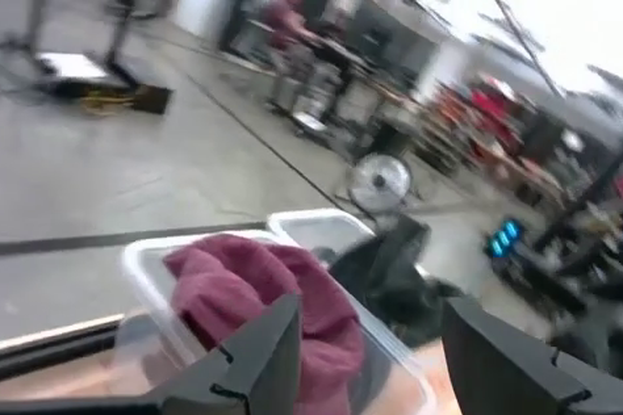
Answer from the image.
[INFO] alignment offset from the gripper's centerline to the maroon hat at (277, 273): left 6.6 cm; down 10.5 cm
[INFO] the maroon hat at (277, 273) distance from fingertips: 28.5 cm
